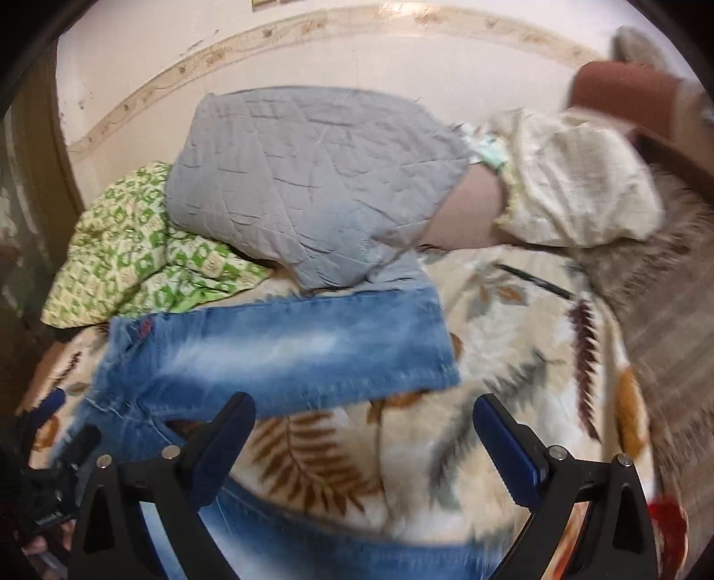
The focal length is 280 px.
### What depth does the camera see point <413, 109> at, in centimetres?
35.9 centimetres or so.

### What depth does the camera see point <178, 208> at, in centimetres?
43.3 centimetres or so.

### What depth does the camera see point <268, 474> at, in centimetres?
23.7 centimetres or so.

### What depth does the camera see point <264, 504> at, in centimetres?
20.1 centimetres or so.

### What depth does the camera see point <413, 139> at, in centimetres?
37.1 centimetres or so.

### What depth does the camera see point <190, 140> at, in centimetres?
44.4 centimetres or so.

